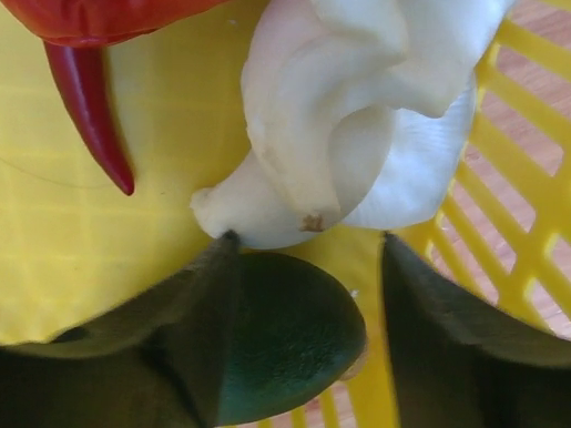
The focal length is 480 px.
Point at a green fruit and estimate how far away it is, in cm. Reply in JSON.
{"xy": [299, 332], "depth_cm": 15.4}
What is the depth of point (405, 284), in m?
0.103
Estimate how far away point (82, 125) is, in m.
0.147
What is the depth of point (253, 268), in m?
0.164
